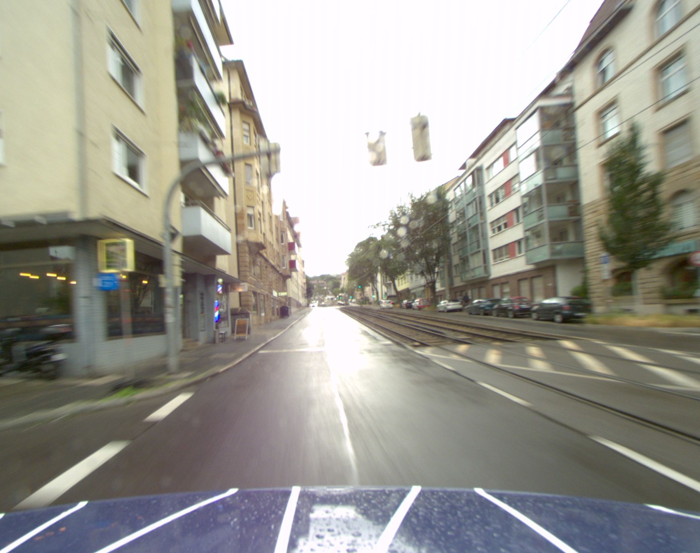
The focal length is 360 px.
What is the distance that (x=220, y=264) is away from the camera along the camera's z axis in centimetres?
1840

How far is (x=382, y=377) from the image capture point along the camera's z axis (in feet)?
28.4

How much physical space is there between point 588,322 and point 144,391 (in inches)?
800

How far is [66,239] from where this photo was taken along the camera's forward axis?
24.4 feet

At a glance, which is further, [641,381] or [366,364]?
[366,364]

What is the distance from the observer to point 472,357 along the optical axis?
36.4 feet

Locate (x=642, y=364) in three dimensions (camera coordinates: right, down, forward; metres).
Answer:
(6.56, 2.08, 9.13)

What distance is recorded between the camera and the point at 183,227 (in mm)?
11936

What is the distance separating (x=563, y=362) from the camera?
9744 millimetres

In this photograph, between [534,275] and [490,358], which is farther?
[534,275]

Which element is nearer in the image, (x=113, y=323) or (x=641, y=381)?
(x=641, y=381)

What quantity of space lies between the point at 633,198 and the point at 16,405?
2233cm

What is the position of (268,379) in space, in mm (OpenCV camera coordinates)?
(-2041, 2527, 8310)

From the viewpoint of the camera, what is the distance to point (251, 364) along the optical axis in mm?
10889

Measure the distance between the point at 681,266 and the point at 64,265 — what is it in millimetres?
27104

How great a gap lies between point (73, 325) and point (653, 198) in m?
22.7

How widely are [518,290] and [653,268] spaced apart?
44.1ft

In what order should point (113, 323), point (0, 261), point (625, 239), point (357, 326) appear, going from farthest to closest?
point (357, 326) > point (625, 239) > point (0, 261) > point (113, 323)

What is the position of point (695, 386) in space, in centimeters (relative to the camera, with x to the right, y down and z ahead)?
(588, 197, 702)

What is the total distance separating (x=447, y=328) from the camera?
24046mm

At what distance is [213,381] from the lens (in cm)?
809

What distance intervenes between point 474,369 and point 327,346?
844 centimetres

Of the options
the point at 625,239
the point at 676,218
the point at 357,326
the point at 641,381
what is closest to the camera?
the point at 641,381
